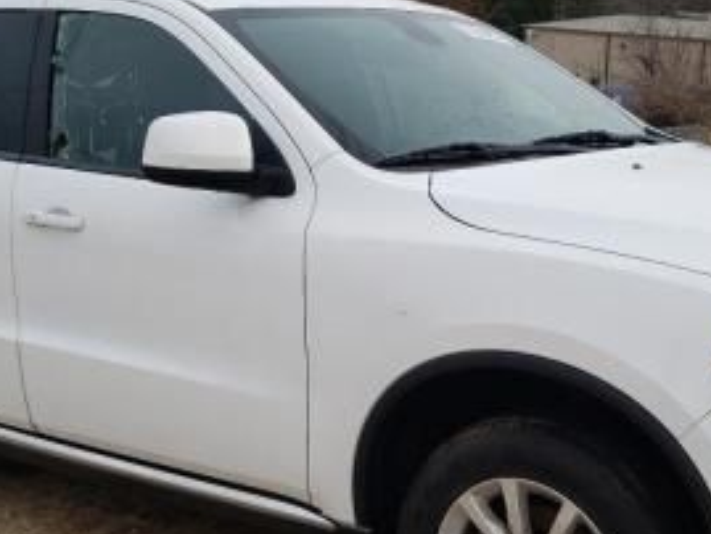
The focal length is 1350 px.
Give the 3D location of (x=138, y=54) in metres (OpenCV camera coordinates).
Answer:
(-0.62, -0.61, 3.97)

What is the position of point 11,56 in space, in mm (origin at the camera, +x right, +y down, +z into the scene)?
(-1062, -645, 4290)

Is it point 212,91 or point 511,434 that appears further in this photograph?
point 212,91

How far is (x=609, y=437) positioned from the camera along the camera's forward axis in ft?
9.98

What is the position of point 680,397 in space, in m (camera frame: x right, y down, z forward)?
(0.69, 0.28, 2.81)

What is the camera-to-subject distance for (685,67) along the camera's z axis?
74.9 ft

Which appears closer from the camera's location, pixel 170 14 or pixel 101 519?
pixel 170 14

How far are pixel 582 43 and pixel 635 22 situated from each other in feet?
18.5

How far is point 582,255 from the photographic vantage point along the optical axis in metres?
2.99

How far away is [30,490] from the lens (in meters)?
5.11

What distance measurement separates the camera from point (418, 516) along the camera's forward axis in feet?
10.7

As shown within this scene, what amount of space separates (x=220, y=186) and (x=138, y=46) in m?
0.70

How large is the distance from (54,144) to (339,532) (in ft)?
4.89

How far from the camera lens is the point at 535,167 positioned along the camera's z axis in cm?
353

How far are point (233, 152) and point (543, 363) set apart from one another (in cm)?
96

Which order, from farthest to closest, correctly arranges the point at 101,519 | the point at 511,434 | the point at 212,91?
the point at 101,519, the point at 212,91, the point at 511,434

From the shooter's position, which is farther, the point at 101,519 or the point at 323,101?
the point at 101,519

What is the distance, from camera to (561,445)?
303cm

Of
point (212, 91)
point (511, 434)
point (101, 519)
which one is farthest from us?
point (101, 519)

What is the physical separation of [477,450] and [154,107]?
4.69ft

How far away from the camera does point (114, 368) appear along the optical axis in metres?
3.85

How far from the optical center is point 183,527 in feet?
15.3

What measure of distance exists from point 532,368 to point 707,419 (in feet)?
1.38
